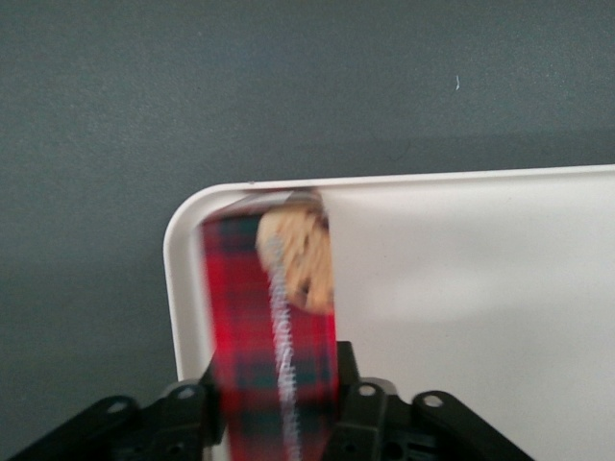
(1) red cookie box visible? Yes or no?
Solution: yes
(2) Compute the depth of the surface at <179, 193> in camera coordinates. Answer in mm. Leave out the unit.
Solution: 196
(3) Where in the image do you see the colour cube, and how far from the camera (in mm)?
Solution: colour cube not visible
